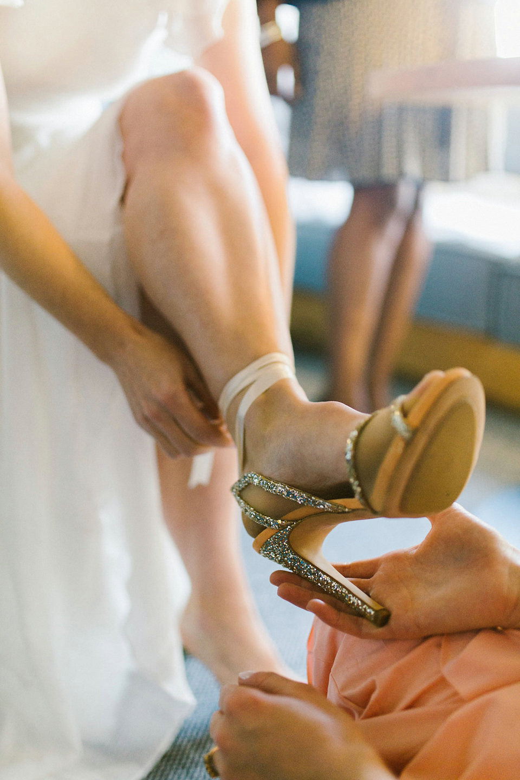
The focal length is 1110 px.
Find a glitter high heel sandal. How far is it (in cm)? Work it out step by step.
Pixel: (374, 472)
Endpoints: (249, 530), (483, 409)
Size in the image = √((483 − 249)² + (530 − 409)²) = 263 px
Real size ≈ 18.0 cm
Distance from the camera = focal length × real size / size in the image = 1110 × 18.0 / 263 = 76.0 cm
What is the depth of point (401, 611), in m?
0.816
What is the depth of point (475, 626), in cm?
78.2
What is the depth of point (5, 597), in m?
1.049
